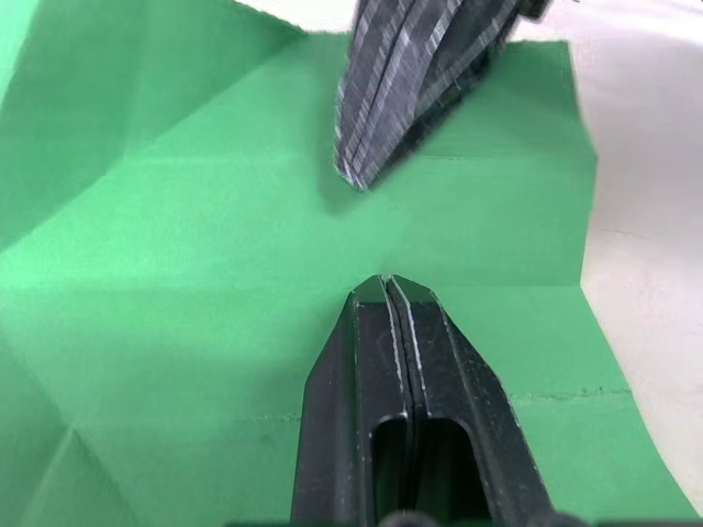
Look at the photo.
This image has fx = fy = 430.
Input: Can you tell how far the surface at (483, 219) is from the camera? A rough figure will do.
Output: About 11 centimetres.
Input: Depth of the sheet at (379, 236) from the viewer? A rough figure will do.
Output: About 10 centimetres.
Input: In terms of distance from the camera, by what margin does the surface at (176, 59) exceed the surface at (650, 494)? A rough figure will do.
Output: About 2 centimetres.
Input: Find the distance between the surface at (249, 31) and the camera. A rough figure will do.
Output: About 12 centimetres.
Input: what depth is the surface at (205, 453) at
A rough figure will do.
Output: About 8 centimetres.
